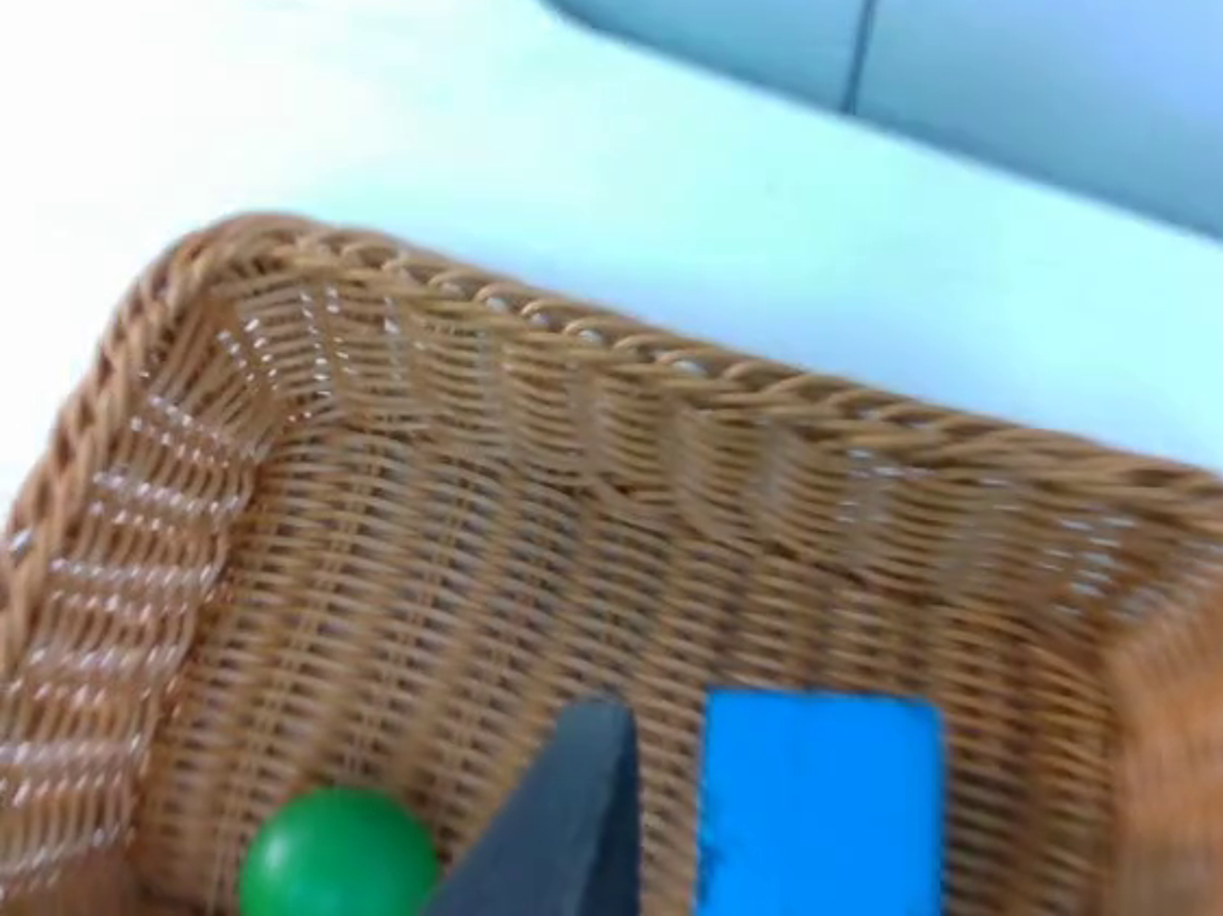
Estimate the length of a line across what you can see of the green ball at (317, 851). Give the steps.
Physical size ~ 4.0 cm
Edges: (249, 851), (434, 851)
Apparent size = 434 - 249 = 185 px
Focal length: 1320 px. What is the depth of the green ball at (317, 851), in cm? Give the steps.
Depth = focal length * physical size / apparent size = 1320 * 4.0 / 185 = 28.5 cm
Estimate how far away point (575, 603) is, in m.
0.338
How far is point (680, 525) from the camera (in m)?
0.346
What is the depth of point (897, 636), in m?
0.338
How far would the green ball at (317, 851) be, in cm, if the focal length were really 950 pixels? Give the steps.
Depth = focal length * physical size / apparent size = 950 * 4.0 / 185 = 20.5 cm
